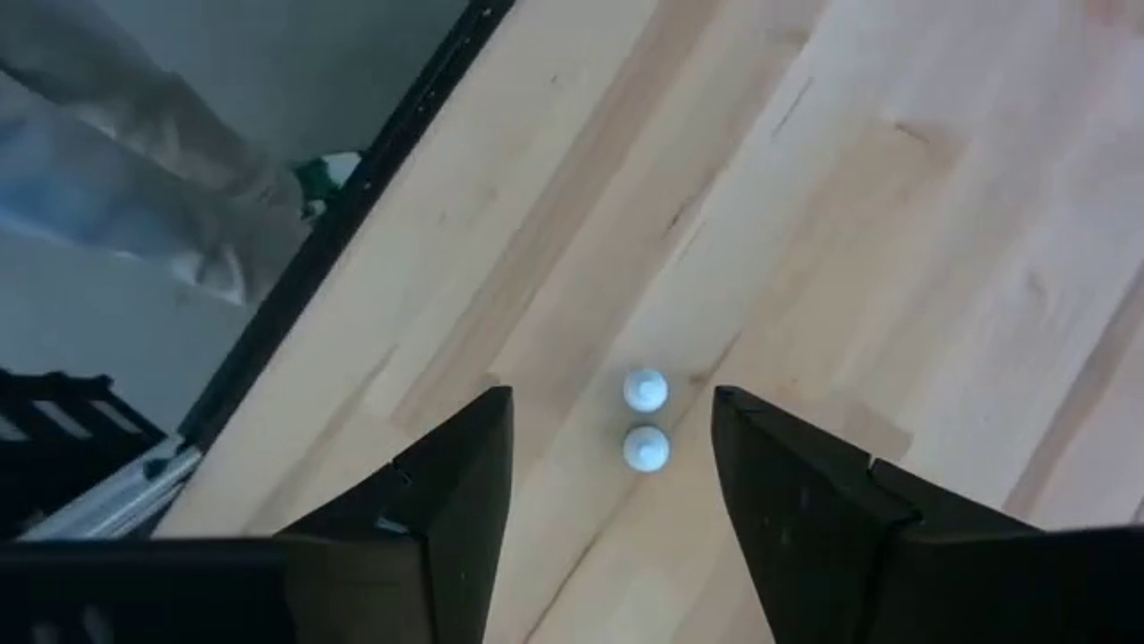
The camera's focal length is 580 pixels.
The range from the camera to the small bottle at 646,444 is 9 inches.
